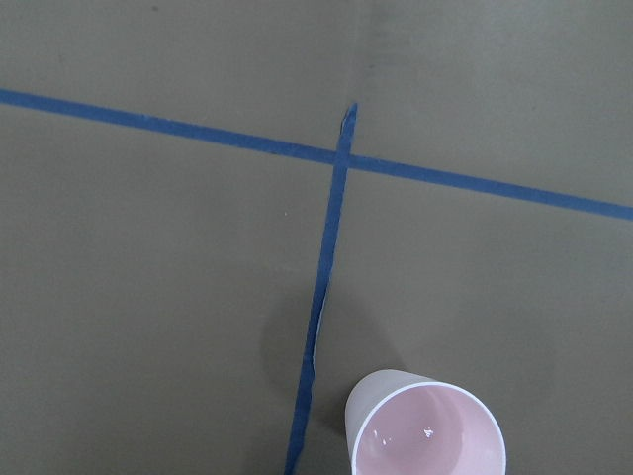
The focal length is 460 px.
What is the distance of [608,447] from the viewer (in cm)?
31.8

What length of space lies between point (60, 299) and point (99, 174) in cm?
8.3

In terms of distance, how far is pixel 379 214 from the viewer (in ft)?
1.037

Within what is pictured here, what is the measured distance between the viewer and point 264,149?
0.312m

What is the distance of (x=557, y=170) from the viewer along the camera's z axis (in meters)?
0.332

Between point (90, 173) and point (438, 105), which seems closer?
point (90, 173)

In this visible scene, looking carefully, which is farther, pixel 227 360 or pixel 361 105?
pixel 361 105

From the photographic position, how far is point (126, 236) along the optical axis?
298 millimetres

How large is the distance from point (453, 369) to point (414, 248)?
0.086 metres

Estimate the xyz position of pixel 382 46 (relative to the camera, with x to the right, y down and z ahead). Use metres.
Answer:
(0.046, -0.138, 0.327)

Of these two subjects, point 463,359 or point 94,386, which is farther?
point 463,359

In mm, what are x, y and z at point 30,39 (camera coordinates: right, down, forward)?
(-189, -133, 302)

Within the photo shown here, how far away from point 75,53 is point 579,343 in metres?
0.397

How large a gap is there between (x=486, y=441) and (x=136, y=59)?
1.054 ft

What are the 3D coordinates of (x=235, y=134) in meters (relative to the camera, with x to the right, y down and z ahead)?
(-0.055, -0.072, 0.311)

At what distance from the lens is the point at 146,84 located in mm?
307

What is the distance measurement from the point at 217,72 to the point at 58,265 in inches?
6.43

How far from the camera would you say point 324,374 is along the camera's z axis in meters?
0.303

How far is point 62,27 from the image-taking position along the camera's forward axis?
0.305 meters

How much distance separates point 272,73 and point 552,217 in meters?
0.222

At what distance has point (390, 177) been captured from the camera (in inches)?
12.57
